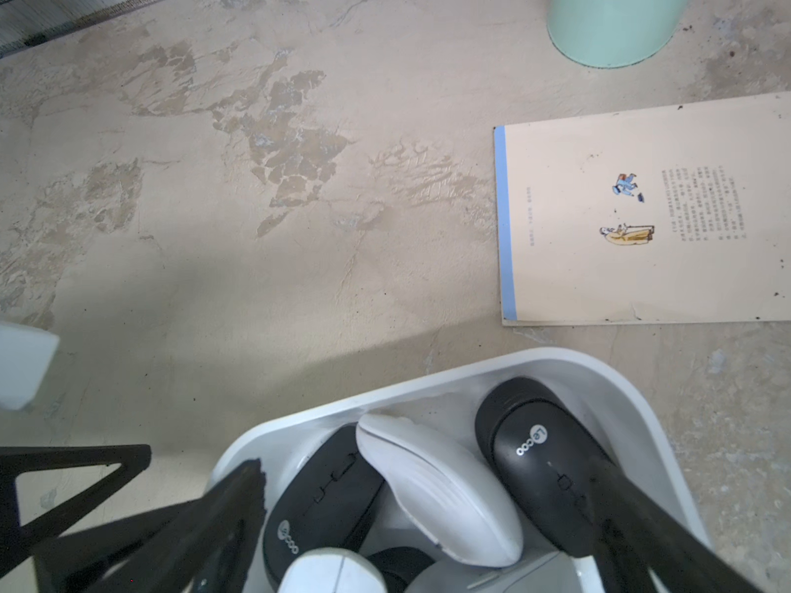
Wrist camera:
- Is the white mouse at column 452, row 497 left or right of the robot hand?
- Right
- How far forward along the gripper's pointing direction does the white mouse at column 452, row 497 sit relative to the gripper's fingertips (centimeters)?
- About 3.6 cm
